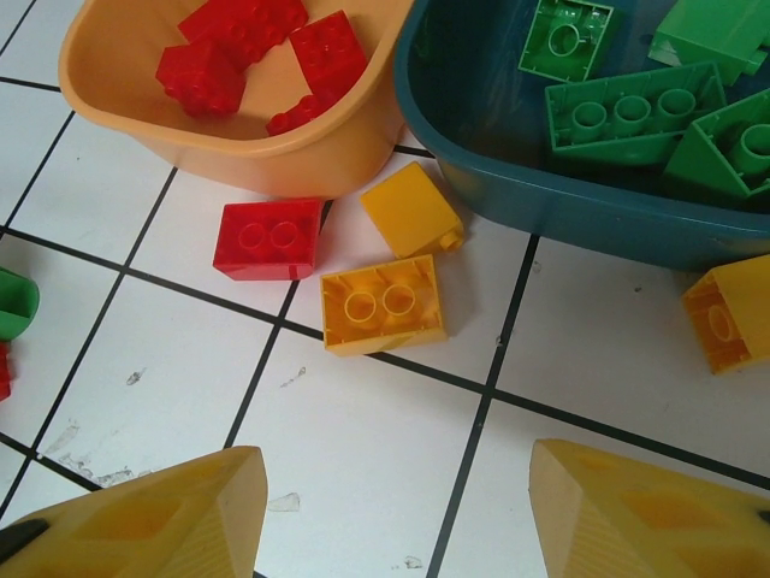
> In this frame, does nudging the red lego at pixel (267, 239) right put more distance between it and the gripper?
no
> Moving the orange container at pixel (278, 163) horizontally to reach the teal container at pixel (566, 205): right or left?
right
